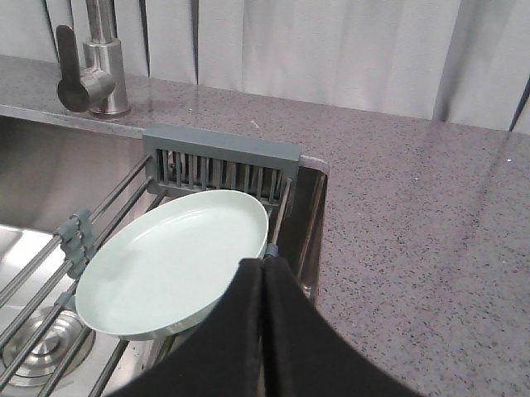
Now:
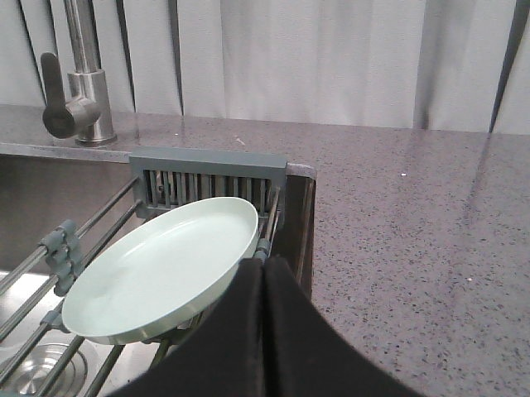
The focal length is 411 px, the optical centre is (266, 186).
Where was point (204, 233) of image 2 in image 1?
[214, 226]
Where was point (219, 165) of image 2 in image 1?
[232, 151]
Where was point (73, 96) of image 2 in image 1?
[87, 67]
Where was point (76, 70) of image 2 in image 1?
[91, 39]
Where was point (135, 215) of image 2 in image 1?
[146, 192]
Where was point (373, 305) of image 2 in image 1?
[373, 333]
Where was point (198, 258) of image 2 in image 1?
[206, 253]
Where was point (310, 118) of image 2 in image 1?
[327, 100]
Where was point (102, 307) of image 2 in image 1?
[113, 294]
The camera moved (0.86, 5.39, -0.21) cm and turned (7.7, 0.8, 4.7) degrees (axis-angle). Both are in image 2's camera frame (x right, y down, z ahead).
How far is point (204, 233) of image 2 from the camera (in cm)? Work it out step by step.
In image 1: (214, 226)
Lens distortion: small
Without the rotation = (214, 226) rotated by (-7.7, -0.8, -4.7) degrees = (213, 287)
Shift in y = 287 - 233 = 54 px
Pixels from centre = 287 - 186 = 101 px
Depth = (focal length * move down - pixels from centre * move ahead) / shift = (411 * 5.39 - 101 * (-0.21)) / 54 = (2215.29 - (-21.21)) / 54 = 2236.5 / 54 = 41.4 cm
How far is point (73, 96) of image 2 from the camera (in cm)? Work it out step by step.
In image 1: (87, 67)
Lens distortion: small
Without the rotation = (87, 67) rotated by (-7.7, -0.8, -4.7) degrees = (78, 139)
Shift in y = 139 - 96 = 43 px
Pixels from centre = 139 - 186 = -47 px
Depth = (focal length * move down - pixels from centre * move ahead) / shift = (411 * 5.39 - (-47) * (-0.21)) / 43 = (2215.29 - 9.87) / 43 = 2205.42 / 43 = 51.3 cm
